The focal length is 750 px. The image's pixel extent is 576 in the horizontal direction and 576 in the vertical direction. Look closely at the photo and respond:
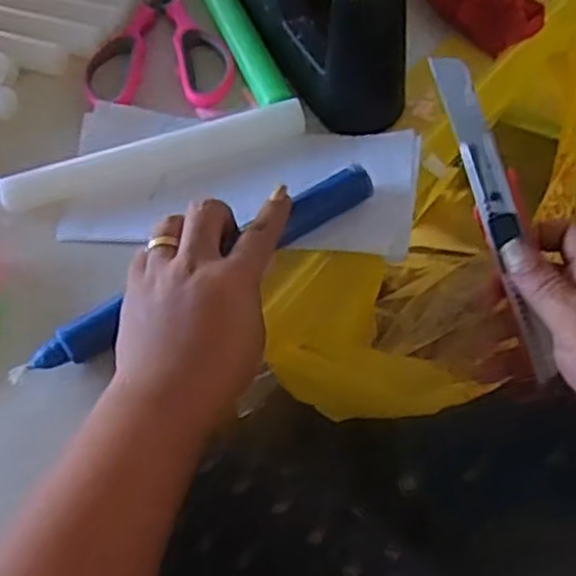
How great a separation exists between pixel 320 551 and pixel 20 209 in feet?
0.978

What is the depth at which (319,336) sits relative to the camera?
1.587ft

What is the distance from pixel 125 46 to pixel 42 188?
141mm

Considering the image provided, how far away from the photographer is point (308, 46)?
489mm

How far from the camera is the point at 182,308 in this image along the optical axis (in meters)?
0.371

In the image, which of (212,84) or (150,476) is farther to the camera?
(212,84)

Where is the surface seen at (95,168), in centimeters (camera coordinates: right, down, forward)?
(-12.3, -7.6, 48.5)

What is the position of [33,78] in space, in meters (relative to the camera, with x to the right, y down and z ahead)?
(-0.182, -0.150, 0.549)

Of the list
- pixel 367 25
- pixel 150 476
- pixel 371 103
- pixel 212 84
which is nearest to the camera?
pixel 150 476

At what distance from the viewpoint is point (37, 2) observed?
577 millimetres

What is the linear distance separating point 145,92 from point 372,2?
0.598 feet

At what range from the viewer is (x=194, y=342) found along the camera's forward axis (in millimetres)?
361

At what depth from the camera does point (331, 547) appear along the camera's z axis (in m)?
0.506

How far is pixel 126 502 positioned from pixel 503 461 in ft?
2.470

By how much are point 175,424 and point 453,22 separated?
0.364 metres

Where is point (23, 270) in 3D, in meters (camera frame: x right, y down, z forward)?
(-0.164, -0.010, 0.470)

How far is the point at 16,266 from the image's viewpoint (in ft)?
1.543

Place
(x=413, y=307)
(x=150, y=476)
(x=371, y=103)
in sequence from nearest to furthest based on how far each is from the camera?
(x=150, y=476) < (x=371, y=103) < (x=413, y=307)

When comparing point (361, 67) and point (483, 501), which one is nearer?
point (361, 67)

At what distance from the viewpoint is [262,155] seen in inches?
19.55

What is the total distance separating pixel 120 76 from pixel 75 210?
119 millimetres

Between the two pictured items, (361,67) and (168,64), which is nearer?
(361,67)

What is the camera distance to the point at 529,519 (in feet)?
3.122
